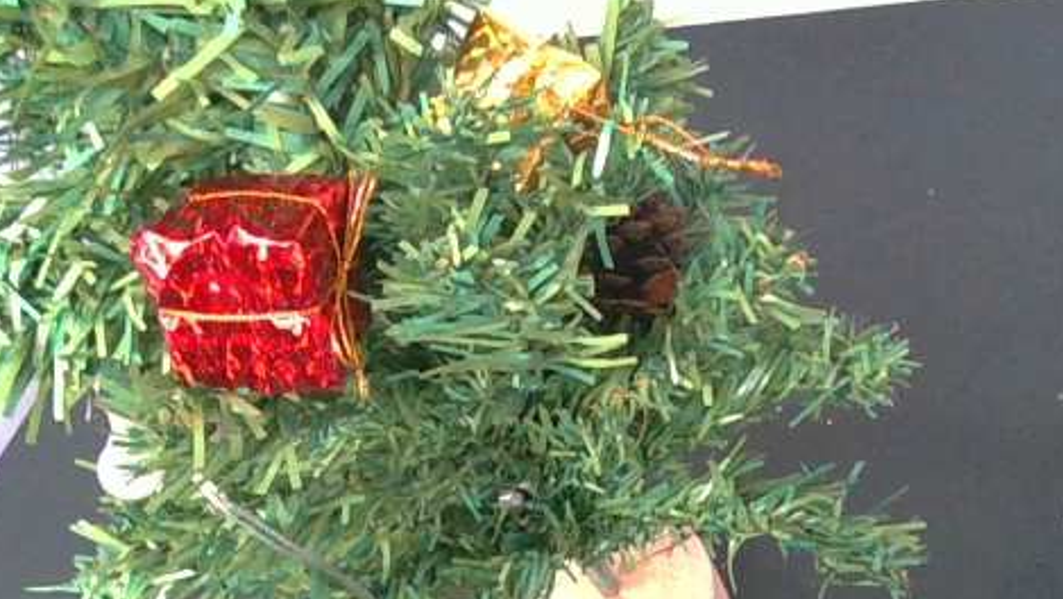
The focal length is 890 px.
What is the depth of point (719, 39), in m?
0.656
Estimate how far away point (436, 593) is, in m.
0.266
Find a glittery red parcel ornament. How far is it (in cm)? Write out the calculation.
Pixel: (250, 264)
Endpoints: (142, 279), (358, 287)
Size in the image = √((358 − 142)² + (287 − 279)²) = 216 px
Actual size ≈ 3.8 cm
Distance = focal length × actual size ÷ size in the image = 890 × 3.8 ÷ 216 = 15.7 cm
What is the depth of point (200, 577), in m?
0.242
